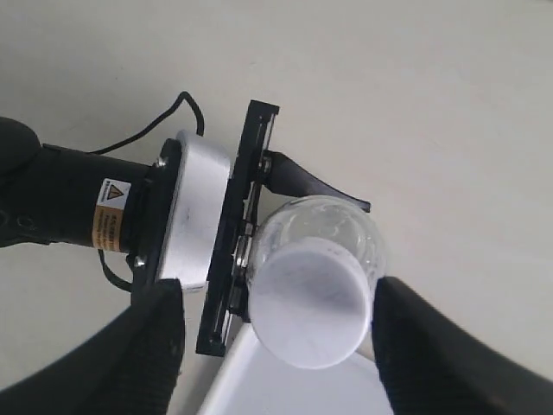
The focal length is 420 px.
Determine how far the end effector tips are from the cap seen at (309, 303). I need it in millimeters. The gap is 9 millimeters.
